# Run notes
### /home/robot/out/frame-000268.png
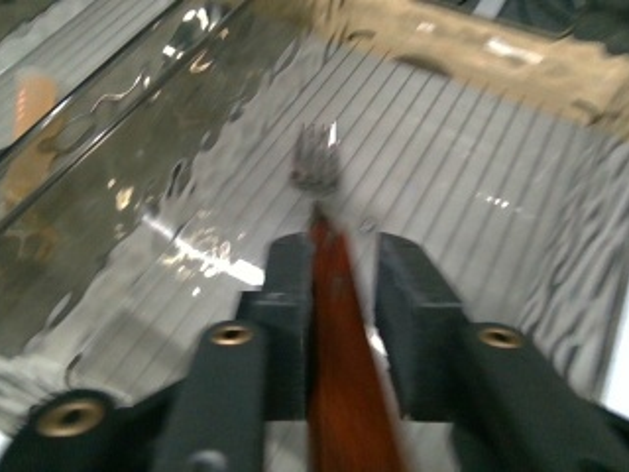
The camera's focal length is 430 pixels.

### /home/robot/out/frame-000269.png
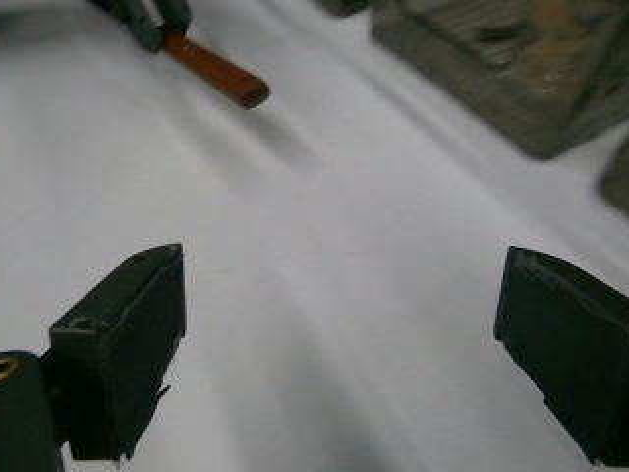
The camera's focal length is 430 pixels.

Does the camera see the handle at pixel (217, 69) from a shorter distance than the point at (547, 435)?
nope
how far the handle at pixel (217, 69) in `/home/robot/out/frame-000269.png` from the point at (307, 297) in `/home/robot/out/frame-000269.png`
roughly 11.8 cm
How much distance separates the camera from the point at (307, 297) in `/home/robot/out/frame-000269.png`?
roughly 17.1 cm
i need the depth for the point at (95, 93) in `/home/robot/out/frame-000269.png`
roughly 26.9 cm
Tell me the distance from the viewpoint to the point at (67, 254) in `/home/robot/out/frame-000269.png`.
roughly 19.2 cm
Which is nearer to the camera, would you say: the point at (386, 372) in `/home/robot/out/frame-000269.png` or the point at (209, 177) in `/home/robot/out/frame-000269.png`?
the point at (386, 372) in `/home/robot/out/frame-000269.png`
